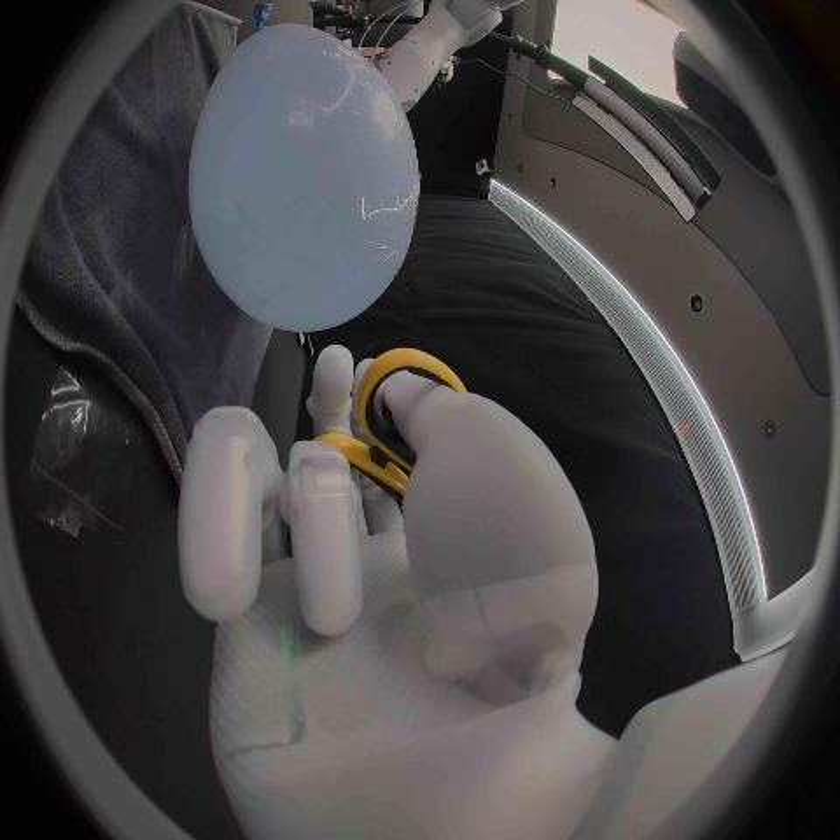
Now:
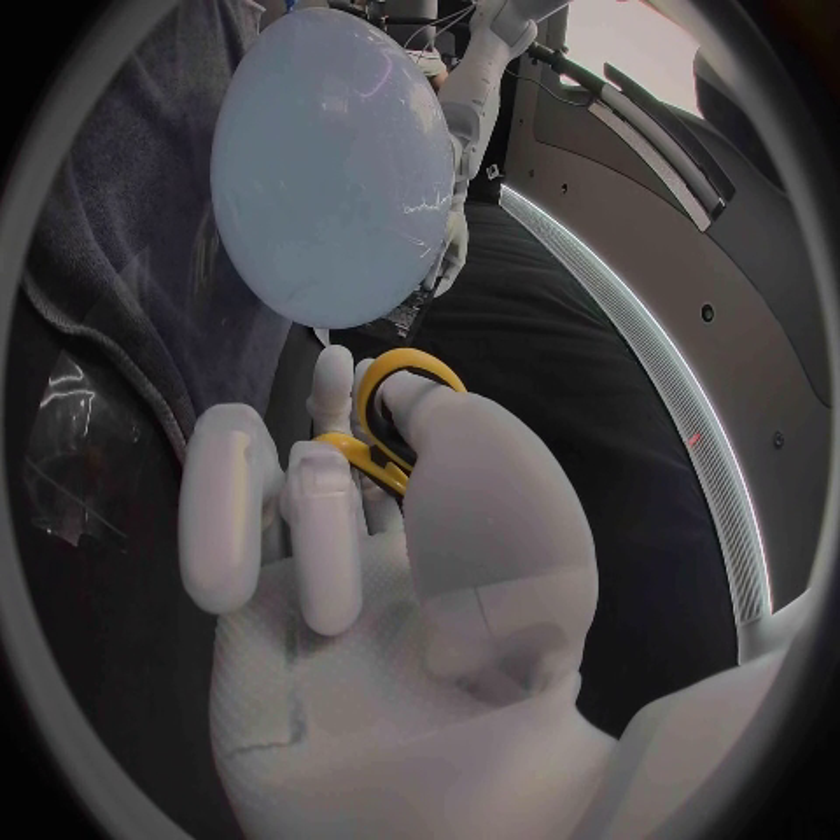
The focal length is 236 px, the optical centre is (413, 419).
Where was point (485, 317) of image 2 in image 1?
[474, 312]
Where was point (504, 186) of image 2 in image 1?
[494, 181]
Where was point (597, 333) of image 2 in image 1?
[587, 325]
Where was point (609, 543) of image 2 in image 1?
[601, 533]
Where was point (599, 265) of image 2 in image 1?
[588, 257]
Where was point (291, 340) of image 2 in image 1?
[273, 344]
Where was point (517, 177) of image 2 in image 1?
[506, 172]
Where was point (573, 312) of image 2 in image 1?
[562, 305]
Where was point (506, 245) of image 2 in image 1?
[495, 240]
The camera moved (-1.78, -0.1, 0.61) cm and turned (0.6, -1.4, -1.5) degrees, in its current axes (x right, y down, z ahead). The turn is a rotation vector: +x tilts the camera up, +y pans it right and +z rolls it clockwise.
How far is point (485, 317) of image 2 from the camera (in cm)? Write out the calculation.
Same point in image 1: (474, 312)
Lens distortion: too large to triangulate
Depth ≈ 103.1 cm
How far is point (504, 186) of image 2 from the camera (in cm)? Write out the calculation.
Same point in image 1: (494, 181)
Lens distortion: too large to triangulate
Depth ≈ 204.3 cm
